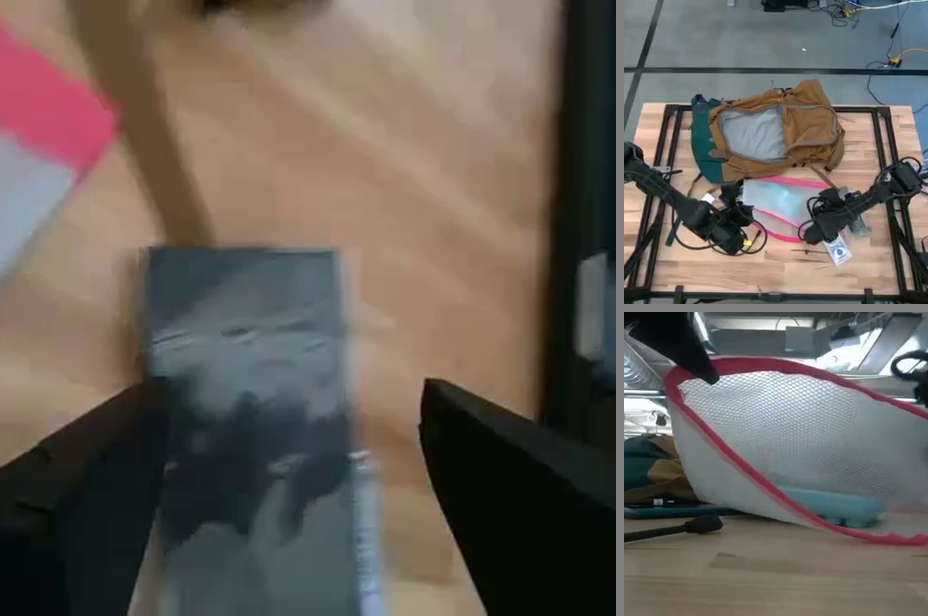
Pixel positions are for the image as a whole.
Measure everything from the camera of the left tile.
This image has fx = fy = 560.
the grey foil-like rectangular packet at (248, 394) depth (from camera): 6 inches.
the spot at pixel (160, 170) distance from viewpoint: 6 inches.
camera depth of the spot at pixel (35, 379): 5 inches.
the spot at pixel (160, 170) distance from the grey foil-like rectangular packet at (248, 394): 3 inches.
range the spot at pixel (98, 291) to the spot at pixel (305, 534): 3 inches.
